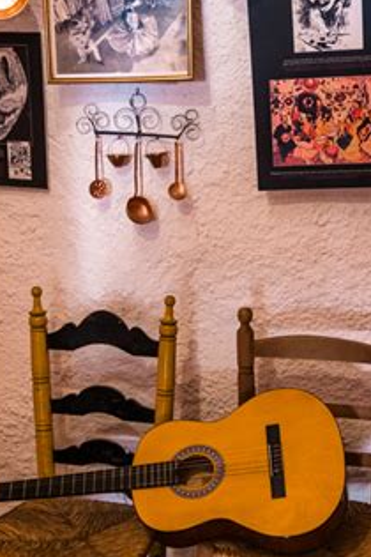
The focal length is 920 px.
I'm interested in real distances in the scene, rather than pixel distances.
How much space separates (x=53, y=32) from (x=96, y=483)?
4.30ft

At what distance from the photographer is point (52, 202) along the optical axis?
2.89 meters

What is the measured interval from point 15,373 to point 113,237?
59cm

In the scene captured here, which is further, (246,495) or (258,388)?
(258,388)

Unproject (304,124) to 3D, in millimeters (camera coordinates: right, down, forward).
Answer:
(340, -438, 2650)

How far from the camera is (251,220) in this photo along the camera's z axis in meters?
2.78

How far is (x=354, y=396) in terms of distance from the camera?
111 inches

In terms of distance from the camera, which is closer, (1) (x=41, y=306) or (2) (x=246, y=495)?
(2) (x=246, y=495)

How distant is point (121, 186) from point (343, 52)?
2.51 feet

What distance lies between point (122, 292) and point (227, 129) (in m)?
0.61

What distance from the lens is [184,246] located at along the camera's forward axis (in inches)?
112

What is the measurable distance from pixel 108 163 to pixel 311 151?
620 millimetres

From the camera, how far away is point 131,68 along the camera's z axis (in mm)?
2691

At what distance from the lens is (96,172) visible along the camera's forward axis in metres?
2.83

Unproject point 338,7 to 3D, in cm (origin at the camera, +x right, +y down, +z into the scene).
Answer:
(42, -74, 256)

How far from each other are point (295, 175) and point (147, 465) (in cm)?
93

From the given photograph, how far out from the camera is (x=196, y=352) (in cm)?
291

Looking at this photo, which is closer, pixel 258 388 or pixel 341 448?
pixel 341 448

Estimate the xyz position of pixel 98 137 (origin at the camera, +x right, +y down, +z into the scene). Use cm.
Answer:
(-27, -43, 280)

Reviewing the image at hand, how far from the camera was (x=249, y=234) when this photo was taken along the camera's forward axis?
2787mm

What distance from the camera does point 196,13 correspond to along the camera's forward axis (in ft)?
8.78
